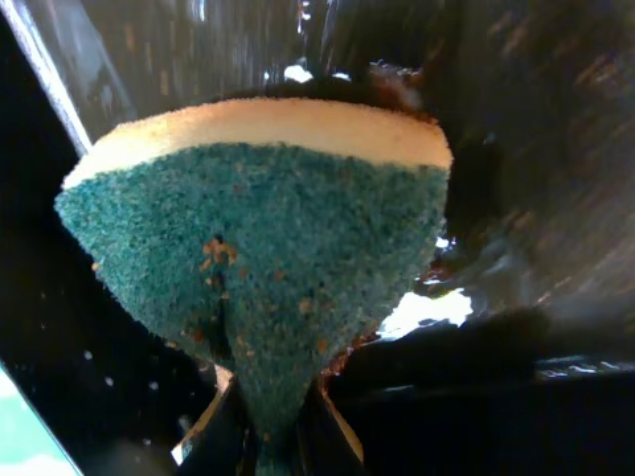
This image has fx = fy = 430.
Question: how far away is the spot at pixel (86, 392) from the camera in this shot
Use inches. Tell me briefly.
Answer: About 3.9 inches from the camera.

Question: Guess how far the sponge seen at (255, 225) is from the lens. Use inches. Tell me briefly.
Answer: About 2.6 inches.

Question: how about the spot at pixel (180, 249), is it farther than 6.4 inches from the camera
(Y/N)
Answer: N

